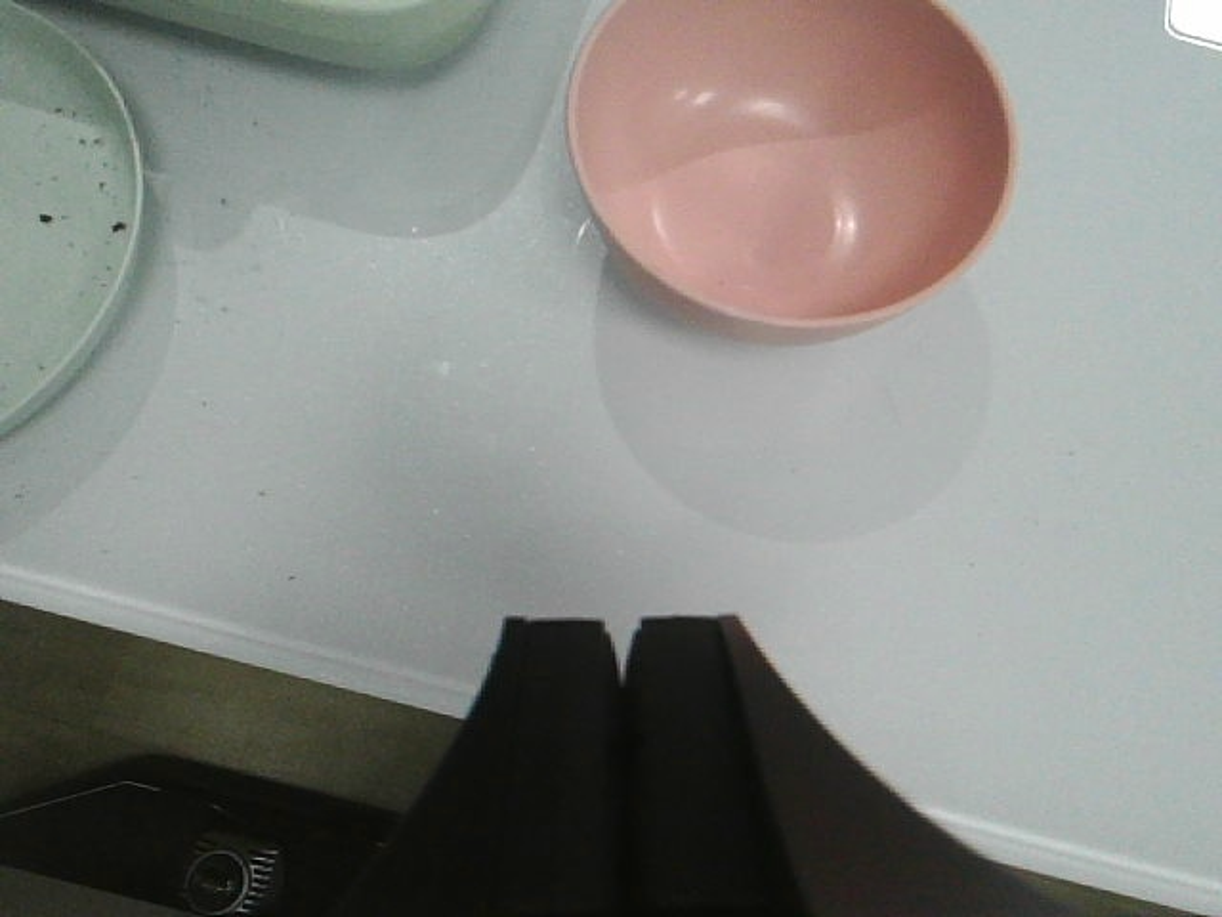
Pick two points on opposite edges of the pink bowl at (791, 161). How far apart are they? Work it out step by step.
Actual size ≈ 13.2 cm
Opposite edges: (575, 164), (1011, 164)
Apparent size = 1011 − 575 = 436 px
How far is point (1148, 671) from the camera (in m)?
0.30
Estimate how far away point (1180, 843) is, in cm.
28.4
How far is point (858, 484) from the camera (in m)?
0.31
